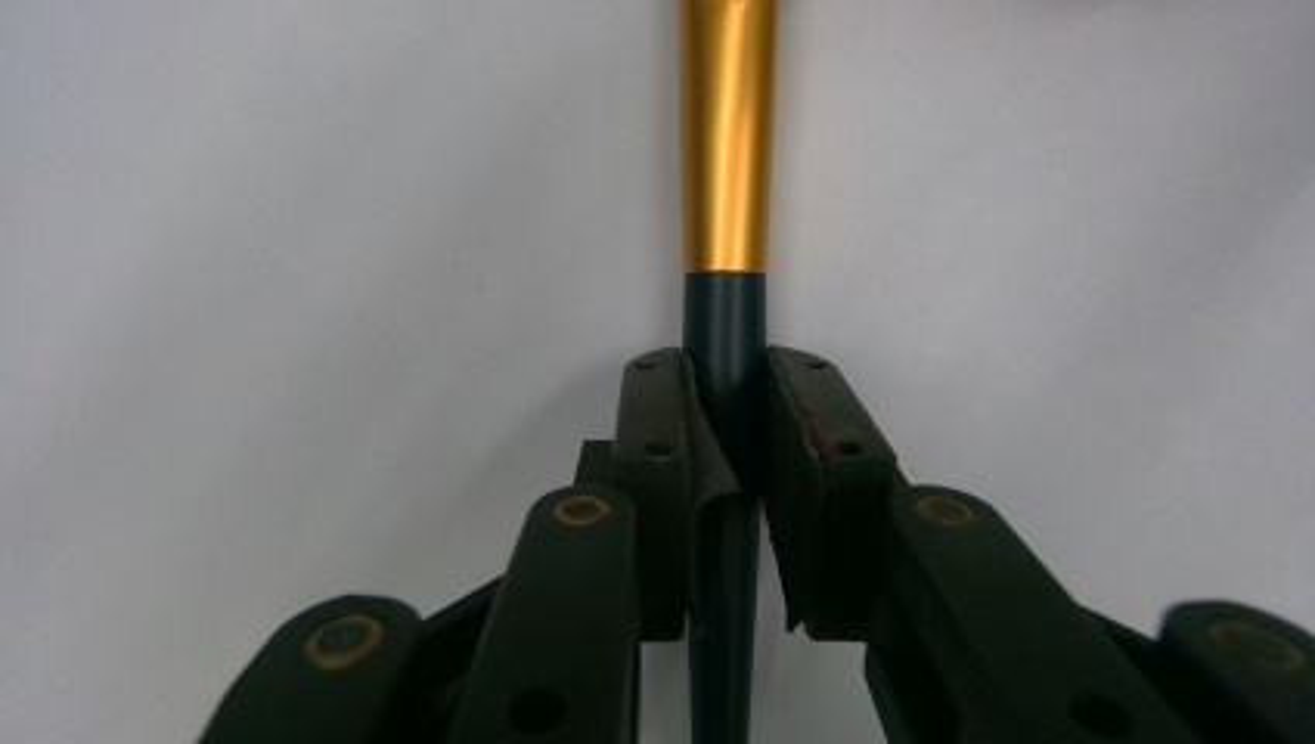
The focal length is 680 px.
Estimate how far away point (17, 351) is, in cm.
11.5
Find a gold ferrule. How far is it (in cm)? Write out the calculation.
Location: (727, 100)
Edges: (683, 136), (770, 136)
Size in pixels = 770 − 683 = 87 px
Physical size ≈ 1.1 cm
Distance = focal length × physical size ÷ size in pixels = 680 × 1.1 ÷ 87 = 8.6 cm
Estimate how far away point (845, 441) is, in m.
0.072
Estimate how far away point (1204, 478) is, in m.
0.108
